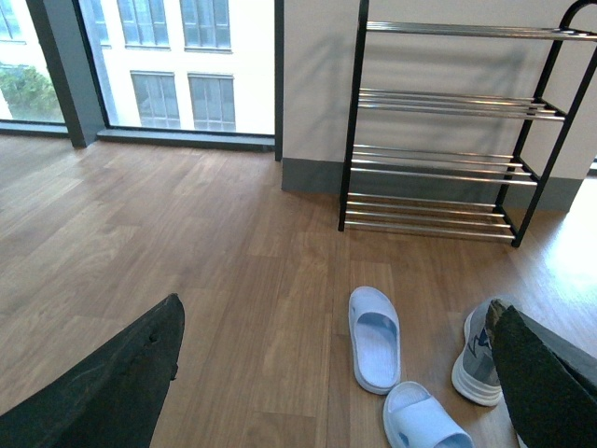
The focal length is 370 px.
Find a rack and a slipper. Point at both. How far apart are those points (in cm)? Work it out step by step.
Rack: at (449, 218), depth ≈ 109.6 cm
Slipper: at (374, 326), depth ≈ 71.7 cm
Gap in the image plane ≈ 36.9 cm
Depth gap = 109.6 − 71.7 = 37.9 cm
Distance = √(gap in the image plane² + depth gap²) = √(36.9² + 37.9²) = 52.9 cm
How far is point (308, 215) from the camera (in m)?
1.115
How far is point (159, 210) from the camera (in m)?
1.145
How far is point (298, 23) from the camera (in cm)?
97.2
